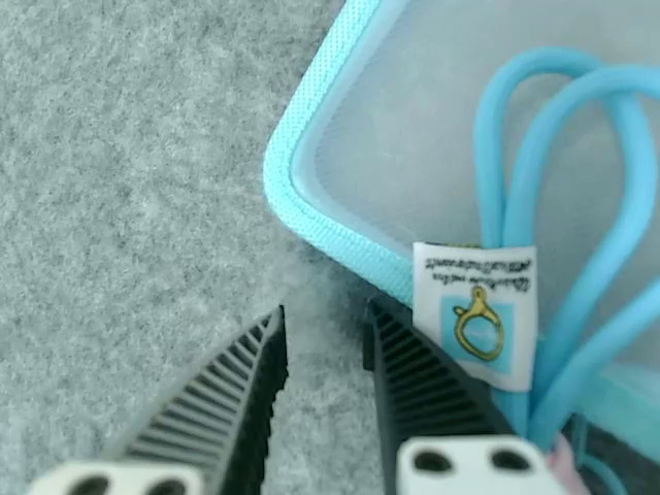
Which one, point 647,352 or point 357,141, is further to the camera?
point 357,141

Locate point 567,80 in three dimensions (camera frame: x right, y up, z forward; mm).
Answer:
(68, 48, 134)

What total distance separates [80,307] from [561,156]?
0.184 m

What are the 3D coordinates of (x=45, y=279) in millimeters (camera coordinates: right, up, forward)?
(-121, -14, 200)

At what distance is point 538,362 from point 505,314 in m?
0.020

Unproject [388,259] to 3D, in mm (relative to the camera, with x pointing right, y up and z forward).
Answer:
(18, -3, 137)

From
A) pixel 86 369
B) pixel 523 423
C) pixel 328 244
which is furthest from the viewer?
pixel 86 369

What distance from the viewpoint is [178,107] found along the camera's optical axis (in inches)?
7.26

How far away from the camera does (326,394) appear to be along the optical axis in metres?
0.148

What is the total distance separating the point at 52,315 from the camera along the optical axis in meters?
0.196

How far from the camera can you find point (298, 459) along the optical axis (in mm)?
148

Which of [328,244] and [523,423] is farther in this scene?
[328,244]

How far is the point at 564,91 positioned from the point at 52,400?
21.3 centimetres

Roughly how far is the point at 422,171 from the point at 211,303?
0.087 m

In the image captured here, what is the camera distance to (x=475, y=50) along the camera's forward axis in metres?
0.144

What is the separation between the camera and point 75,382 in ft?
0.612

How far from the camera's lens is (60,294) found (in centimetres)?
19.6

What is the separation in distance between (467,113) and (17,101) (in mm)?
208

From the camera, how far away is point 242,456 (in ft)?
0.271

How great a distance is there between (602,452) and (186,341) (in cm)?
13.3

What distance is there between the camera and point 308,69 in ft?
0.512

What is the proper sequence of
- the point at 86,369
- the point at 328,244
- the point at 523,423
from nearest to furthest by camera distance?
the point at 523,423
the point at 328,244
the point at 86,369
